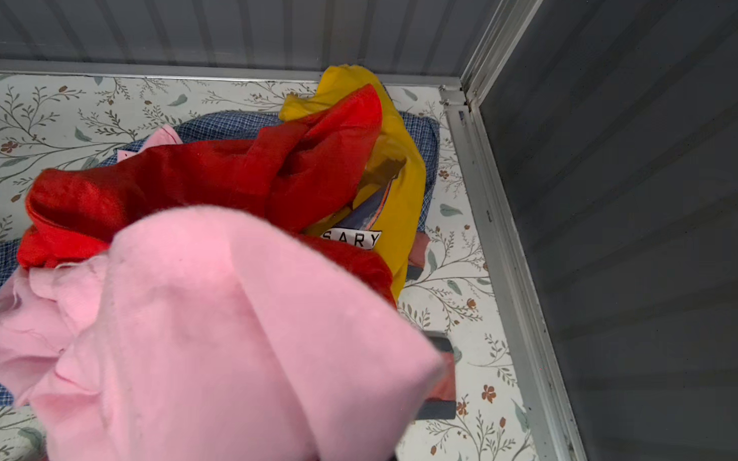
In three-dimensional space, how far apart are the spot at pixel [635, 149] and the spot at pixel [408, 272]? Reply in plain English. From the spot at pixel [635, 149] to the spot at pixel [408, 272] it is 252 millimetres.
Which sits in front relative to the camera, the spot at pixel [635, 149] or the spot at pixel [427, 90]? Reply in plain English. When the spot at pixel [635, 149] and the spot at pixel [427, 90] are compared by distance to the camera, the closer is the spot at pixel [635, 149].
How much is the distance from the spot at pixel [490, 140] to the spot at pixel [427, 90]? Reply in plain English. The distance of the spot at pixel [490, 140] from the spot at pixel [427, 90] is about 134 millimetres.
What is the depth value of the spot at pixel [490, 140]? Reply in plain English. The spot at pixel [490, 140] is at a depth of 577 millimetres.
